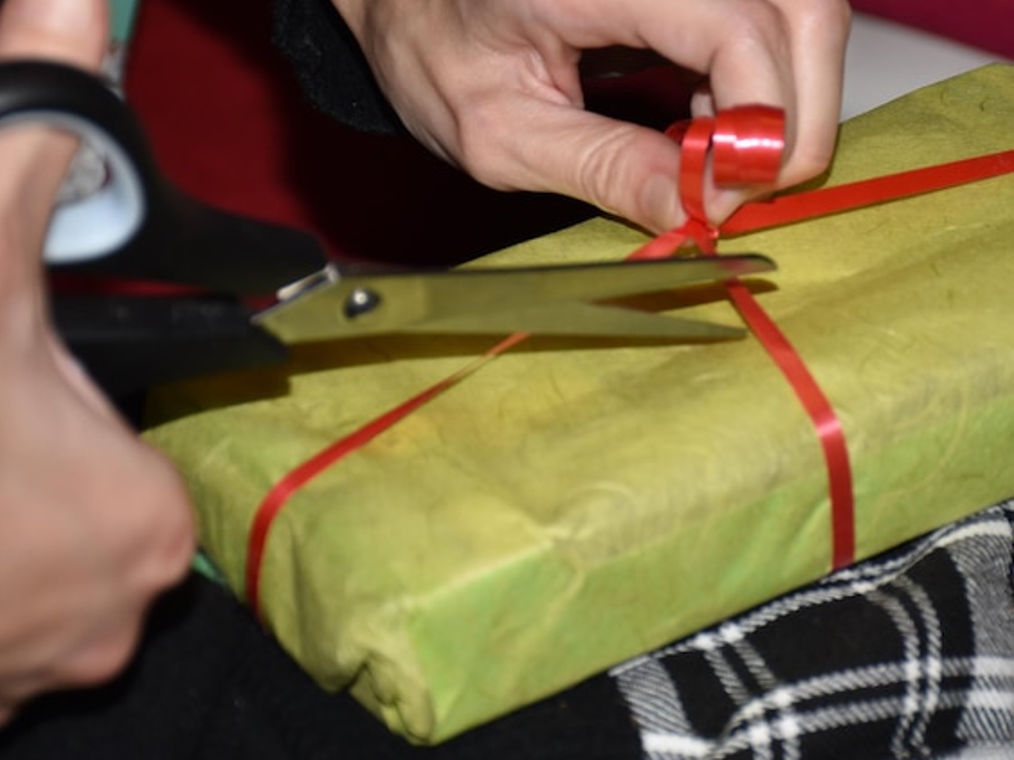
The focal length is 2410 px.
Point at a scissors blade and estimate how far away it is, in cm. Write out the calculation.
Location: (499, 299)
Edge pixels: (258, 314), (773, 267)
Span in pixels = √((773 − 258)² + (314 − 267)²) = 517 px
True span ≈ 10.5 cm
Distance from the camera = focal length × true span ÷ span in pixels = 2410 × 10.5 ÷ 517 = 48.9 cm
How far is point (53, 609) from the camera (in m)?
0.417
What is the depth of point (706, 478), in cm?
49.5
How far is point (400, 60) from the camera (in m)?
0.607
